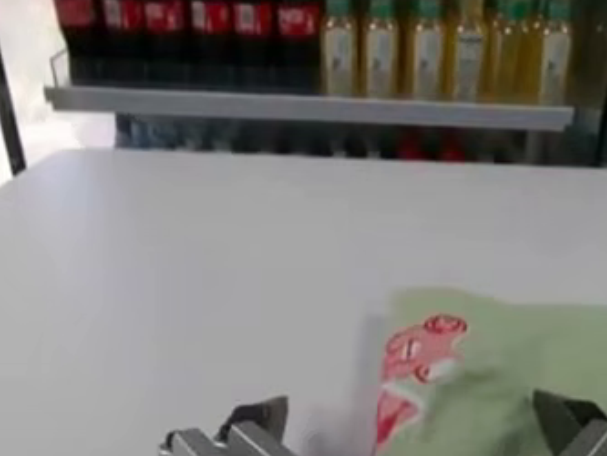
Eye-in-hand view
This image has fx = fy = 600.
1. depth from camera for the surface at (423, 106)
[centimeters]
Around 100.3 centimeters.
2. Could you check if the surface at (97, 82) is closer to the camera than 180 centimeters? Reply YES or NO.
YES.
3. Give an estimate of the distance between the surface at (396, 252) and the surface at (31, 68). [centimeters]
Around 158.3 centimeters.
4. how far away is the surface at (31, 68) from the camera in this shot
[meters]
Around 1.695 meters.
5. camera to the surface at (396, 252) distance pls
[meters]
Around 0.376 meters.
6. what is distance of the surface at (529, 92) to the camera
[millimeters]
Around 1003 millimeters.
